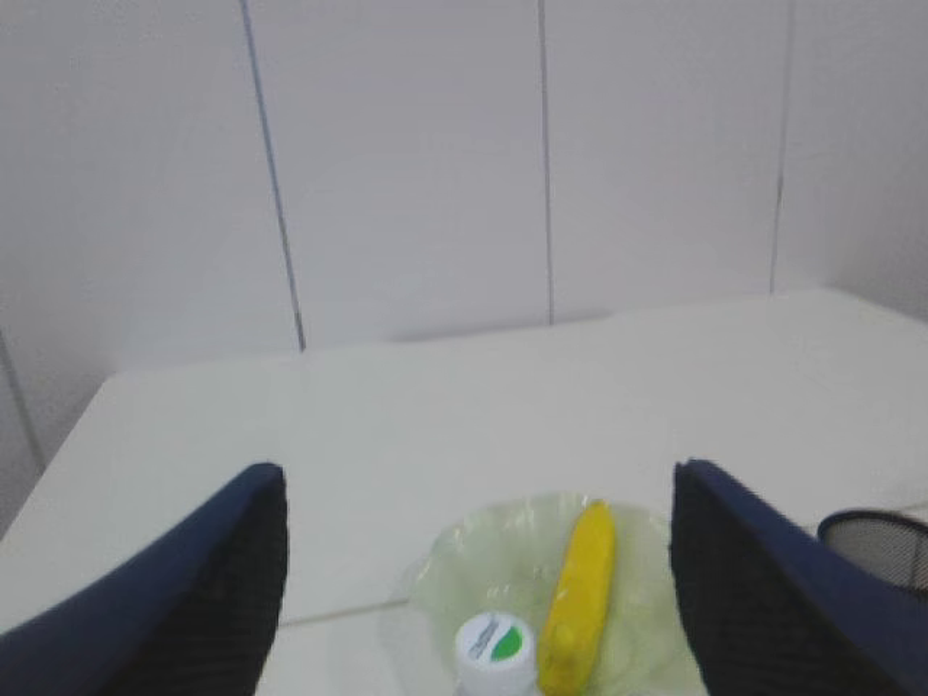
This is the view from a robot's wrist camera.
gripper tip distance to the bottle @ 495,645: 7.4 in
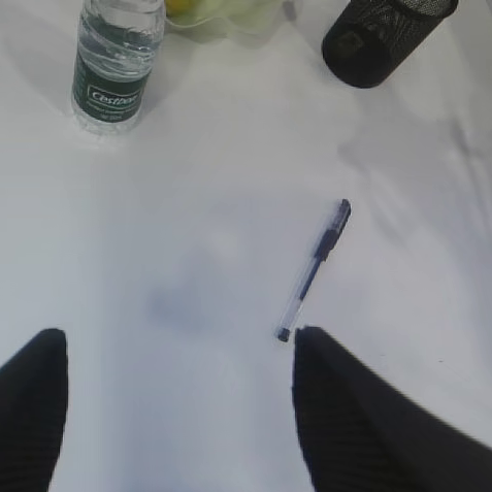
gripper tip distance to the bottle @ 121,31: 10.6 in
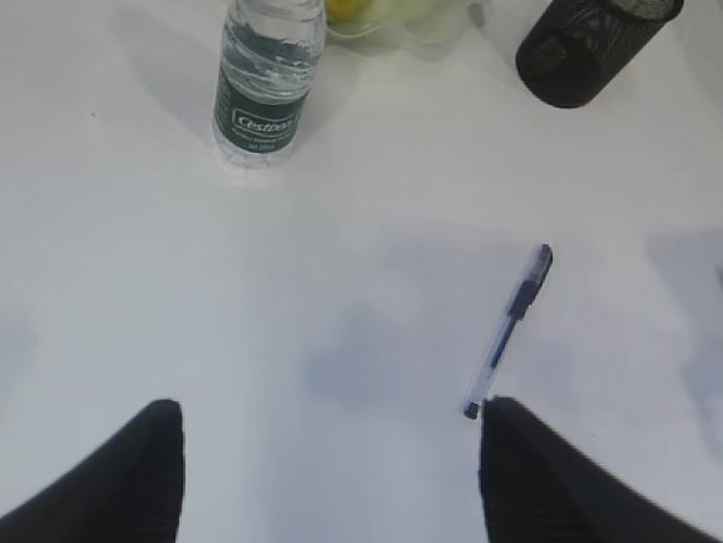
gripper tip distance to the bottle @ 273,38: 10.6 in
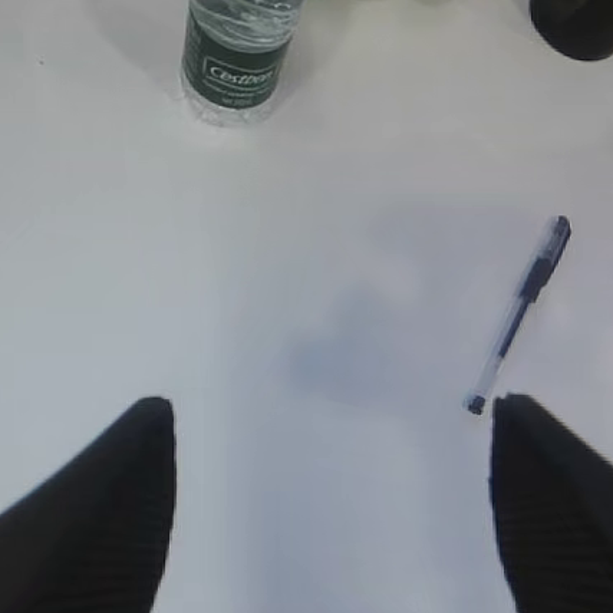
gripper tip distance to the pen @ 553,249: 14.5 in
